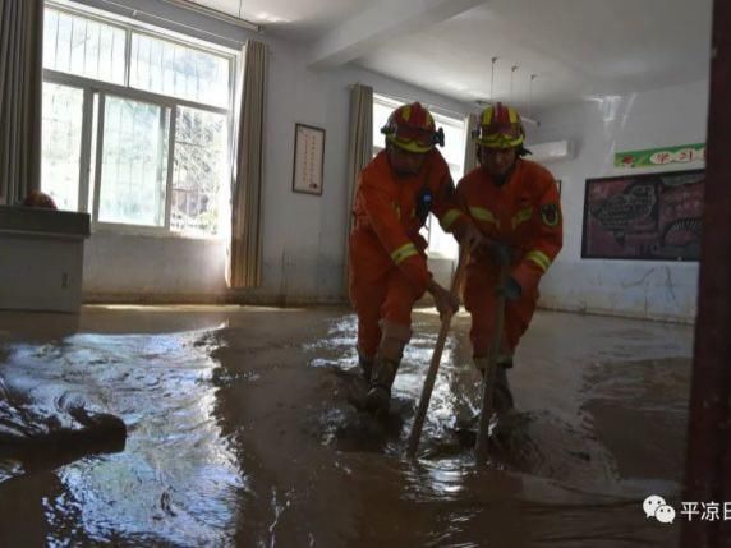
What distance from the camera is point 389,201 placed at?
207 cm

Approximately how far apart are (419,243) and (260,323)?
8.45ft

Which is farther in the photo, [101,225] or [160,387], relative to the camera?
[101,225]

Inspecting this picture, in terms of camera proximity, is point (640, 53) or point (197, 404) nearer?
point (197, 404)

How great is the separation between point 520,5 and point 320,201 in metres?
3.28

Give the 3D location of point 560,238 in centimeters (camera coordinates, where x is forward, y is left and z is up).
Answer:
(208, -71, 13)

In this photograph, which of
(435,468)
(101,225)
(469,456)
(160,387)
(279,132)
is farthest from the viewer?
(279,132)

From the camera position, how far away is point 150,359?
2.71m

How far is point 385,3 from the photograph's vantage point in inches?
233

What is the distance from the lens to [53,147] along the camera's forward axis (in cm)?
571

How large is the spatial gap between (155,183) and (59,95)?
47.6 inches

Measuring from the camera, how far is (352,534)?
1.03 meters

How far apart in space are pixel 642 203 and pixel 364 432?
753 cm

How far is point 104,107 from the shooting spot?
5908 millimetres

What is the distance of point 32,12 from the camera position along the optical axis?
5.20m

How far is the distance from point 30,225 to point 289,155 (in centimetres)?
355

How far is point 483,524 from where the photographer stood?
3.58 ft

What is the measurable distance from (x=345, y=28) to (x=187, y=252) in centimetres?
307

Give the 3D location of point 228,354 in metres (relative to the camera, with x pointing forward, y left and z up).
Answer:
(3.03, 0.72, -0.42)

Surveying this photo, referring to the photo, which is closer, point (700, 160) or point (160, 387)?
point (160, 387)

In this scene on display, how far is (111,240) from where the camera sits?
237 inches

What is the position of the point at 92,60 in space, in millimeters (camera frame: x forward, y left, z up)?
(5875, 2744, 2149)

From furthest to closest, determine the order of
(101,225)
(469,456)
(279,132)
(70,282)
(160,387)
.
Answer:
1. (279,132)
2. (101,225)
3. (70,282)
4. (160,387)
5. (469,456)
